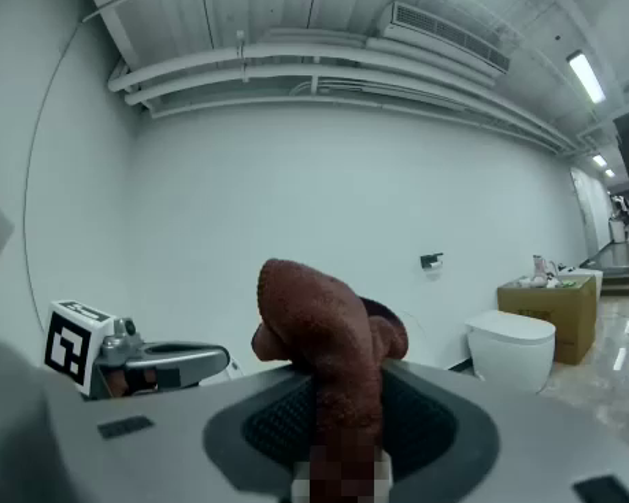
Does the spot at pixel (359, 265) lie beyond 0.6 metres of the camera? True or false? true
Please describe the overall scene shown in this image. The wide-angle view shows an indoor space with pale walls, exposed white pipes along the ceiling and a shiny floor. A gripper in the foreground has a bunched reddish-brown cloth in front of it, and a black-and-white square marker is visible at the left. A white toilet and a cardboard box stand towards the right, with a paper roll holder mounted on the wall.
Find the distance between the dark red terry cloth seen at (325, 320) and the camera. Round it. 0.1 metres
From the spot at pixel (319, 269), how far is the spot at pixel (359, 265)? Round it. 0.3 metres
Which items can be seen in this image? Cloth, gripper, square marker, toilet, cardboard box, paper roll holder, pipes, ceiling lights
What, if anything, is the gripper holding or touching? A dark reddish-brown cloth
How long would a straight line from the spot at pixel (272, 222) to the dark red terry cloth seen at (325, 320) be? Round it. 1.4 metres
